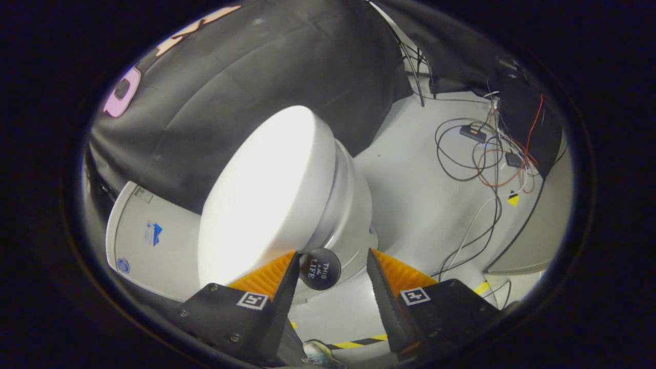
How far does the camera sit from the point at <464, 242>?
[A] 29.8 centimeters
[B] 15.0 centimeters
A
What's the length of the vector from the point at <321, 110> to the point at <341, 111>?
[A] 4.4 centimeters
[B] 8.3 centimeters
[C] 15.4 centimeters
[D] 28.7 centimeters
B
I'm wondering how far the point at <327, 99> is from the point at <252, 97>.
[A] 16.0 centimeters
[B] 27.1 centimeters
B
Camera-to-point at <252, 97> range?
[A] 43.7 centimeters
[B] 23.0 centimeters
[C] 158.1 centimeters
[D] 83.1 centimeters
A
